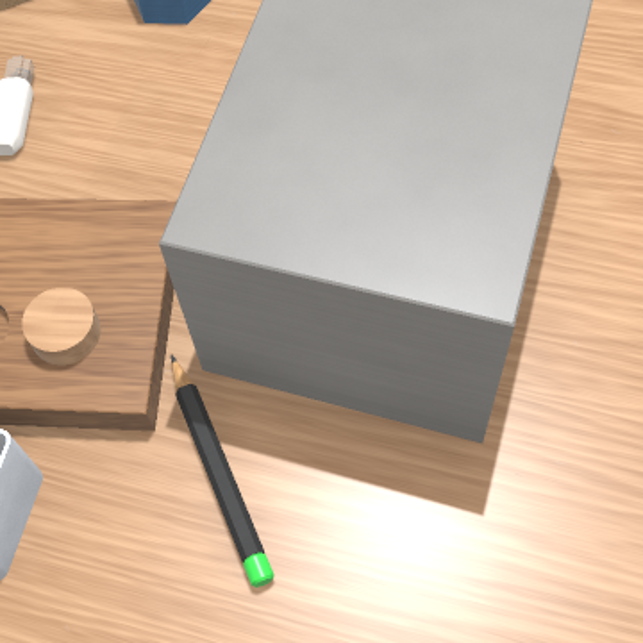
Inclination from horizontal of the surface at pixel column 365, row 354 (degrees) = 90°
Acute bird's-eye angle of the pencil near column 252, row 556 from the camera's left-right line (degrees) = 66°
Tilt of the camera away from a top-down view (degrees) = 28°
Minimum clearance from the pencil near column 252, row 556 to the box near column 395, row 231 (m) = 0.006 m
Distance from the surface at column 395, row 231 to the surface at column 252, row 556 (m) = 0.132 m
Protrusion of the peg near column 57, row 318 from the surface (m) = 0.012 m
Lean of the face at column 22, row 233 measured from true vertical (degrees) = 90°
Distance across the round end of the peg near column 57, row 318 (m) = 0.029 m
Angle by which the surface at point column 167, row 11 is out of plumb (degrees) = 0°
